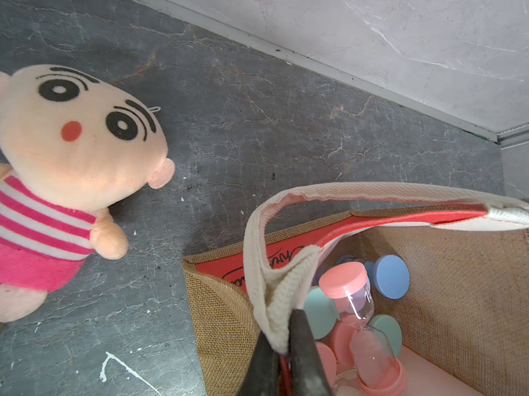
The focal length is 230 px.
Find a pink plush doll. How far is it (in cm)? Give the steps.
Pixel: (82, 139)
Endpoints: (66, 67), (66, 283)
Span in pixels = 283 - 67 = 216 px
Actual span ≈ 16.3 cm
Depth = focal length · actual span / span in pixels = 230 · 16.3 / 216 = 17.4 cm
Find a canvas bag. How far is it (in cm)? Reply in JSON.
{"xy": [494, 314], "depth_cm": 19.0}
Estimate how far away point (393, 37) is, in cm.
33.7
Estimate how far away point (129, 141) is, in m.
0.189
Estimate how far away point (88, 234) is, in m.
0.195
